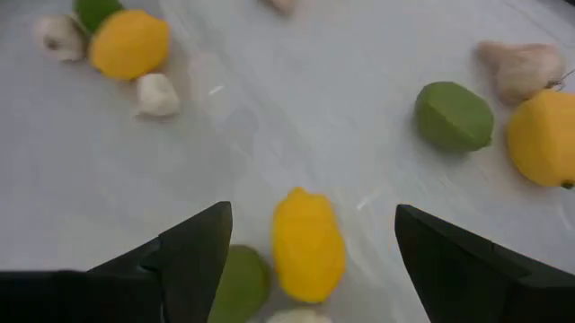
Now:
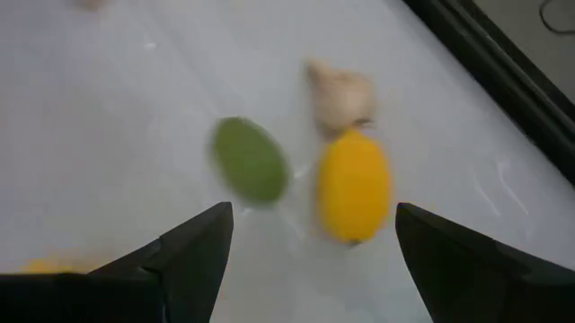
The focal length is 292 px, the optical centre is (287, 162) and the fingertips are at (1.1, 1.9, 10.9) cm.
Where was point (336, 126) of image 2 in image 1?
[525, 92]
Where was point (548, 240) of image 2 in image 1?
out of view
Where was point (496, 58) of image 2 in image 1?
out of view
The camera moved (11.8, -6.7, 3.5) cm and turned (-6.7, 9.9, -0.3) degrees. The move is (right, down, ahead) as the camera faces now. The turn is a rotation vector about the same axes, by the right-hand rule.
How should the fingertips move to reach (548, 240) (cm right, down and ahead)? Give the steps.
Match in image 1: out of view, so can't triangulate
Depth ≈ 21.0 cm
Right of the camera ≈ 19.0 cm
Down from the camera ≈ 5.7 cm
From the fingertips = (right, down, depth) − fingertips = (19.0, 5.7, 21.0) − (1.1, 1.9, 10.9) = (17.9, 3.8, 10.1) cm
Would the fingertips close on that exact spot? no
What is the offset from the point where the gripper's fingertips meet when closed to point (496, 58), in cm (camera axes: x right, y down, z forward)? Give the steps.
Match in image 1: out of view, so can't triangulate
Depth ≈ 23.1 cm
Right of the camera ≈ 16.7 cm
Down from the camera ≈ -8.4 cm
From the fingertips = (right, down, depth) − fingertips = (16.7, -8.4, 23.1) − (1.1, 1.9, 10.9) = (15.6, -10.3, 12.2) cm
Would the fingertips close on that exact spot? no
